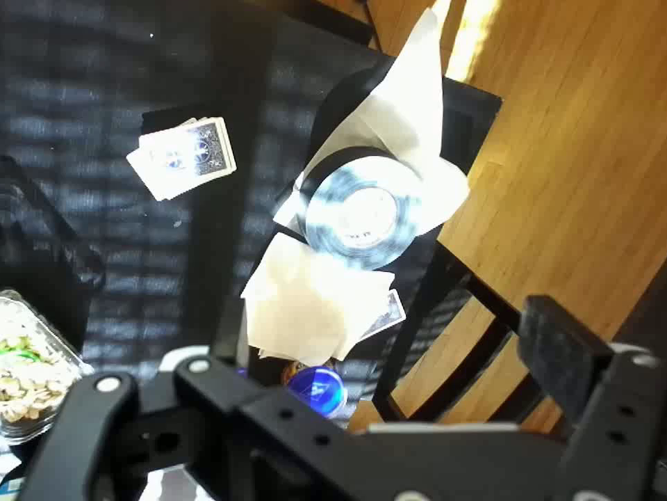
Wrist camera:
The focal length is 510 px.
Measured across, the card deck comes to 7.2 centimeters.
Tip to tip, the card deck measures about 11.0 centimeters.
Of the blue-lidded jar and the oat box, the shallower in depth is the oat box.
